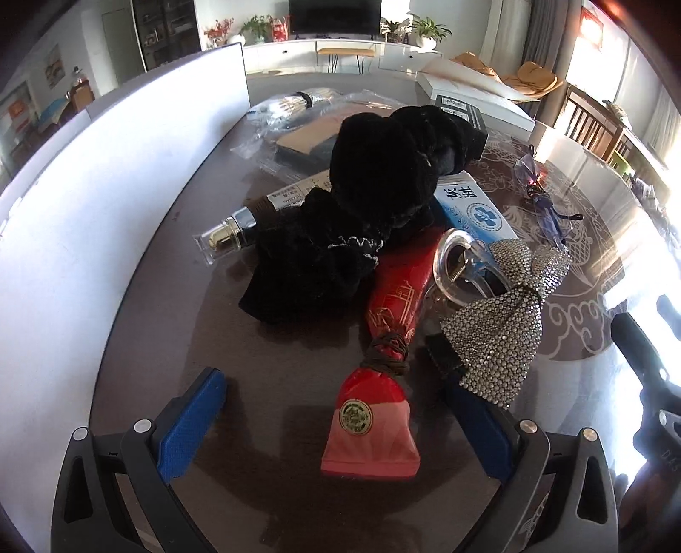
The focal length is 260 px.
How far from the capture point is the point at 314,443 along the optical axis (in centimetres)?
10.0

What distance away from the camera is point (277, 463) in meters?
0.095

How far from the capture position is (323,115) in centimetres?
21.9

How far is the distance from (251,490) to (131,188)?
0.185 meters

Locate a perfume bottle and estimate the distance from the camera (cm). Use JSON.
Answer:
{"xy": [230, 236], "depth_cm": 12.7}

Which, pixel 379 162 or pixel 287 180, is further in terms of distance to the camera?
pixel 287 180

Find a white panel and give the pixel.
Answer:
[107, 192]

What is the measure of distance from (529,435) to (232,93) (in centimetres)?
34.6

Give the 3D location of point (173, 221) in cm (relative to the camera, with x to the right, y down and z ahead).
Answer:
(-12.0, -5.5, 16.4)

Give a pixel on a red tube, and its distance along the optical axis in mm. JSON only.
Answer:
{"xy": [383, 362], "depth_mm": 101}

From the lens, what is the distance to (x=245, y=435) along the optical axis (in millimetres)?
101

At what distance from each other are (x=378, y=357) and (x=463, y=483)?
0.078 metres

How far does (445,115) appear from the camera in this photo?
116 mm

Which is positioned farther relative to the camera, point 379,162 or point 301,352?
point 301,352

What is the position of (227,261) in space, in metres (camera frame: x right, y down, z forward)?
(-0.063, -0.020, 0.146)

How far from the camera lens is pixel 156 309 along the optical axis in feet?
0.425

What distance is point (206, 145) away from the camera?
0.198 m

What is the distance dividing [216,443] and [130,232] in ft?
0.457

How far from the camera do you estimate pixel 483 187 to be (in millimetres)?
188

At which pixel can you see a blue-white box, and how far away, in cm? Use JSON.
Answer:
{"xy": [477, 209], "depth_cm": 13.5}

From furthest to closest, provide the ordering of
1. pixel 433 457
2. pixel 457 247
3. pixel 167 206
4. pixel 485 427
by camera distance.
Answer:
pixel 167 206, pixel 457 247, pixel 433 457, pixel 485 427

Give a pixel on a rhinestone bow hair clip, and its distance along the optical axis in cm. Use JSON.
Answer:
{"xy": [502, 315], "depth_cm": 8.5}
